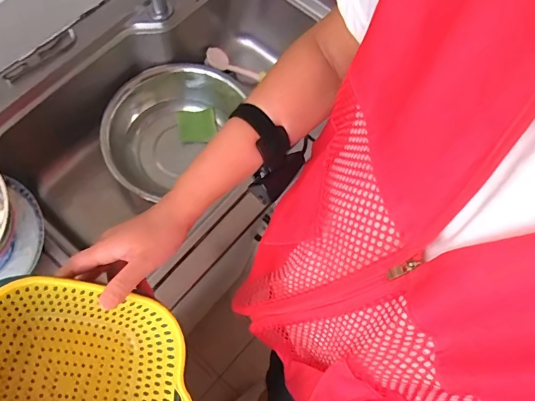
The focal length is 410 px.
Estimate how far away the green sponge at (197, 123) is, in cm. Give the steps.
Opposite edges: (177, 125), (218, 125)
True size ≈ 9.8 cm
Apparent size = 218 − 177 = 41 px
Depth = focal length × true size / apparent size = 410 × 9.8 / 41 = 98.0 cm
